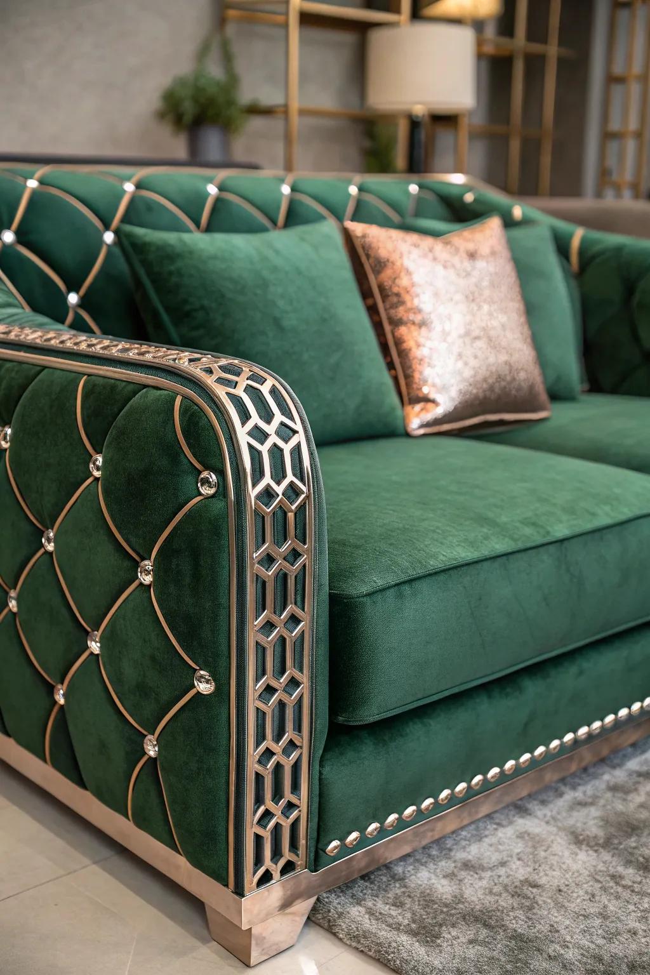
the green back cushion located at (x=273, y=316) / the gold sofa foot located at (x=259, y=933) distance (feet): 4
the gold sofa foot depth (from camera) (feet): 8
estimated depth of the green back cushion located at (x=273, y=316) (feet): 9
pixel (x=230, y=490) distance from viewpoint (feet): 7
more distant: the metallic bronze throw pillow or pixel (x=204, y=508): metallic bronze throw pillow
